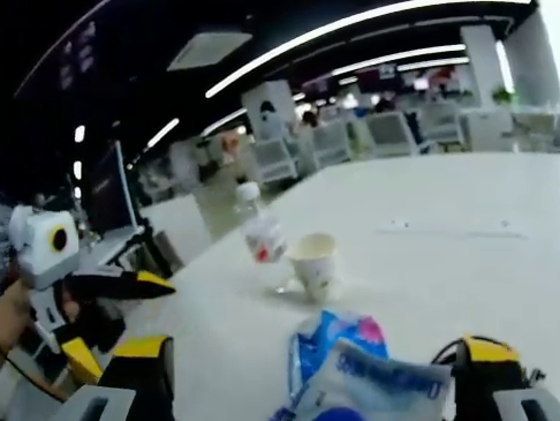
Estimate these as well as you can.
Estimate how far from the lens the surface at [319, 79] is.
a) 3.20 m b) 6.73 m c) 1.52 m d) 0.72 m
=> a)
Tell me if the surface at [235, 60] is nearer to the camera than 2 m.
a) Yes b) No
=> b)
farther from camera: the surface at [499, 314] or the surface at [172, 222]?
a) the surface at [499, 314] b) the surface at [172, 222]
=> b)
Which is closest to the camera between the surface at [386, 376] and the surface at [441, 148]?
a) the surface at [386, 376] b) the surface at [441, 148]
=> a)
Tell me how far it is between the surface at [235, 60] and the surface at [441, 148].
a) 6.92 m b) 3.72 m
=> b)
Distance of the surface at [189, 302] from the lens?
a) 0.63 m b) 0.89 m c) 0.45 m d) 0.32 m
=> c)
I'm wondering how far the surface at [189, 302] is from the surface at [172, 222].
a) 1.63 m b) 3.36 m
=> a)
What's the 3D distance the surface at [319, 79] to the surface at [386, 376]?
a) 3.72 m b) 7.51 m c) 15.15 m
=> a)
